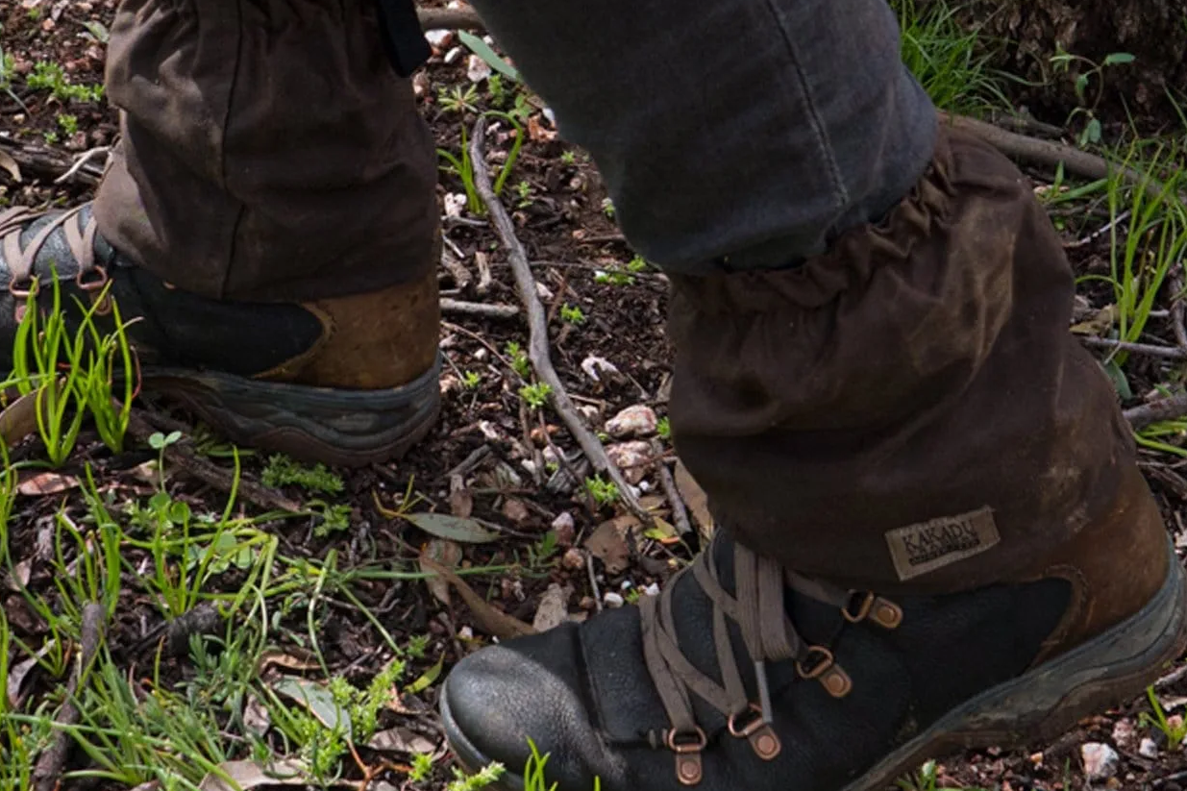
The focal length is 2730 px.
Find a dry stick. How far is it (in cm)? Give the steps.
Pixel: (540, 334)
Edge pixels: (471, 130), (641, 521)
Size in pixels = √((641 - 471)² + (521 - 130)²) = 426 px
Actual size ≈ 18.8 cm
Distance from the camera = focal length · actual size / size in pixels = 2730 · 18.8 / 426 = 120.5 cm
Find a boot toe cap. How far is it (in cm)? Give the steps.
Pixel: (525, 713)
Edge pixels: (460, 661), (607, 778)
Size in pixels = √((607 - 460)² + (778 - 661)²) = 188 px
Actual size ≈ 7.0 cm
Distance from the camera = focal length · actual size / size in pixels = 2730 · 7.0 / 188 = 101.6 cm
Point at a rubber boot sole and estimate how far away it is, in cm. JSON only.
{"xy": [949, 734], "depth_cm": 100.7}
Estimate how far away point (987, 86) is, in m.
1.335
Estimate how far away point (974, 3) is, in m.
1.325
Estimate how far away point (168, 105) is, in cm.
107.8
